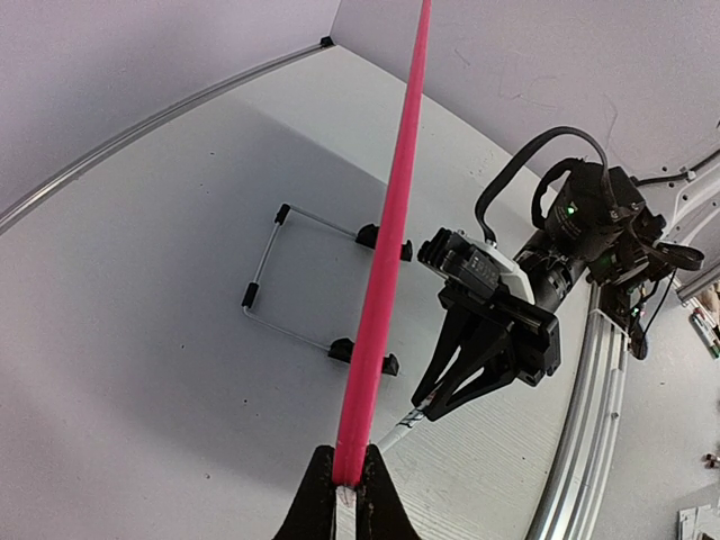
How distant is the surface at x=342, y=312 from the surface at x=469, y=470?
23.0 cm.
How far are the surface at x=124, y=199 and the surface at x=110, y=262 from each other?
9.2 cm.
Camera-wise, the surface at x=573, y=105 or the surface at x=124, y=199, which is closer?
The surface at x=124, y=199.
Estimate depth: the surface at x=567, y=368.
48.0 cm.
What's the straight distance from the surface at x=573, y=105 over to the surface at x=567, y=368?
50.5 cm.
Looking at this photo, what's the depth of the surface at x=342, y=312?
42.5 cm.
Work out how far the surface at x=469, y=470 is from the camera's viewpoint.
36.2 cm.
